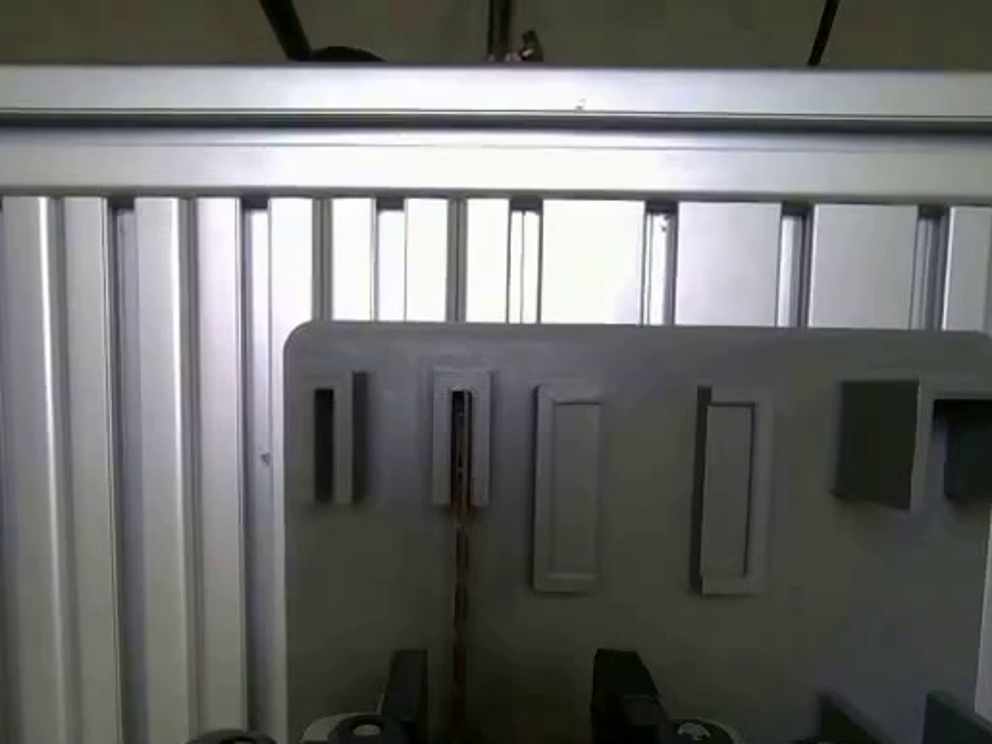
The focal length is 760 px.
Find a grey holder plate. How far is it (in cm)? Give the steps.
Pixel: (663, 519)
Edges: (288, 593), (981, 603)
Apparent size = √((981 - 288)² + (603 - 593)²) = 693 px
Actual size ≈ 20.5 cm
Distance from the camera = focal length · actual size / apparent size = 760 · 20.5 / 693 = 22.5 cm
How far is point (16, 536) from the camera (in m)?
0.233
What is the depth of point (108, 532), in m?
0.232
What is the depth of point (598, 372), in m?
0.215
